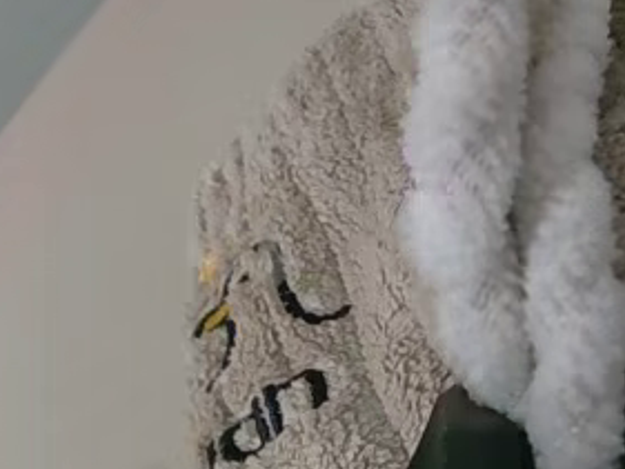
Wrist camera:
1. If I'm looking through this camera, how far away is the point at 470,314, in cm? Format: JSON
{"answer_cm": 7.0}
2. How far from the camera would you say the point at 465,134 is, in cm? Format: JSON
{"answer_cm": 7.2}
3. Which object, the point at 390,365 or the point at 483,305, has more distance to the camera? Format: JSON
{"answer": "point at 390,365"}
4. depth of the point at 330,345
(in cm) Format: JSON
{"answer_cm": 12.4}
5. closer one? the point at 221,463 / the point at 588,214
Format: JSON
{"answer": "point at 588,214"}
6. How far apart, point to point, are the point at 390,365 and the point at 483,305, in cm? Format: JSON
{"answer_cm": 4.3}
